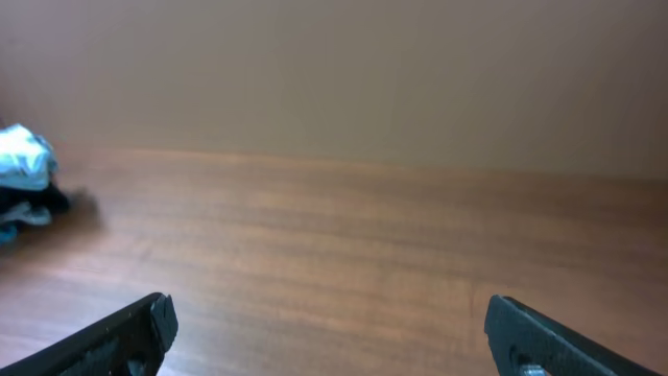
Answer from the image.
> Given pixel (67, 295) and pixel (328, 37), return the one farther from the camera.
(1) pixel (67, 295)
(2) pixel (328, 37)
(2) pixel (328, 37)
> Can you tell how far pixel (612, 21) is from the camera?
(1) 0.46 metres
(2) 0.88 metres
(1) 0.46 metres
> What's the as-the-crow-flies distance from pixel (403, 17) to pixel (328, 37)?
(1) 0.04 metres
(2) 0.22 metres
(3) 0.07 metres
(4) 0.12 metres
(4) 0.12 metres
> Find out if pixel (541, 332) is farther than 0.06 metres from the camera
(1) Yes
(2) No
(1) Yes
> Does the camera see pixel (153, 34) from a shorter distance than pixel (557, 74)?
(1) Yes
(2) No
(2) No
> Please compute the straight-line distance between pixel (153, 34) and pixel (541, 332).
(1) 1.21 metres
(2) 0.74 metres
(2) 0.74 metres
> depth from camera for pixel (403, 17)
(1) 0.51 metres
(2) 0.80 metres
(1) 0.51 metres
